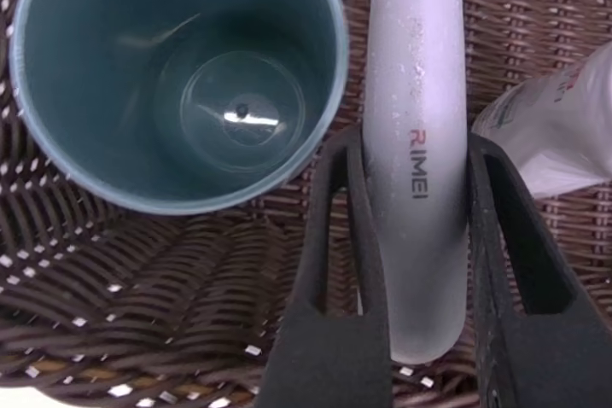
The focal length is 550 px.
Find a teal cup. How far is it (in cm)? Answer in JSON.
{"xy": [178, 46], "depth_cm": 19.9}
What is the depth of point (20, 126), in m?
0.165
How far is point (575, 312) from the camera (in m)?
0.102
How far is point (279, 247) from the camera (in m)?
0.214
